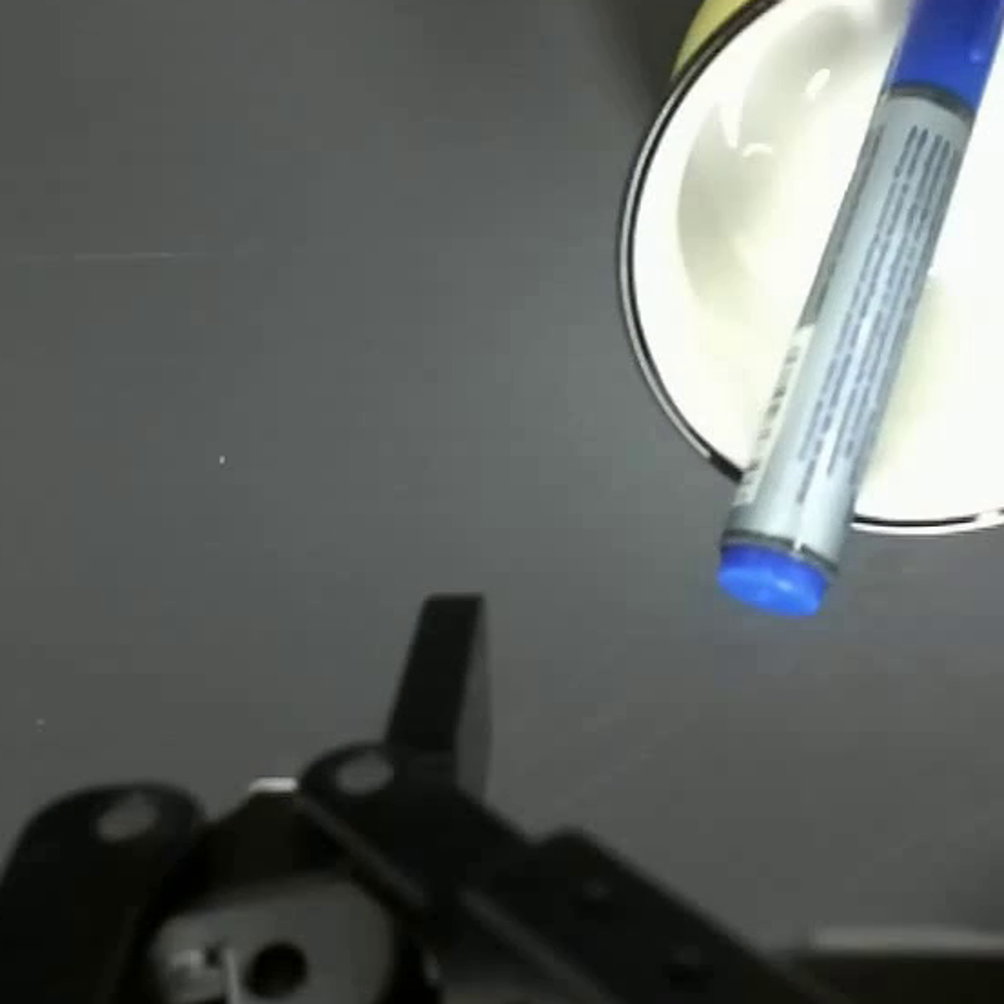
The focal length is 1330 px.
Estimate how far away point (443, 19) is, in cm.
27.0
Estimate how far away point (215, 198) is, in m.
0.29
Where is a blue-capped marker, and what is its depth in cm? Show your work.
Position in the image: (819, 427)
Opposite edges: (818, 270), (916, 301)
Size in pixels = √((916 − 818)² + (301 − 270)²) = 103 px
True size ≈ 1.6 cm
Depth = focal length × true size ÷ size in pixels = 1330 × 1.6 ÷ 103 = 20.7 cm
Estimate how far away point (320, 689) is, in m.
0.37
